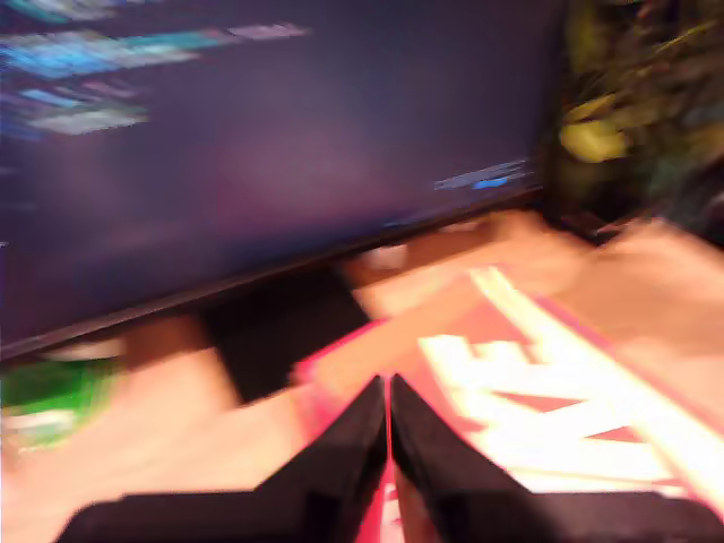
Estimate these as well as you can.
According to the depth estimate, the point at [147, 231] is 357 millimeters from the camera.
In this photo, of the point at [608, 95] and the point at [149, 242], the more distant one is the point at [608, 95].
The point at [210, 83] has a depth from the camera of 317 millimeters.
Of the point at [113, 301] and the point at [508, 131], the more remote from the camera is the point at [508, 131].
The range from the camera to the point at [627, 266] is 666 millimeters.
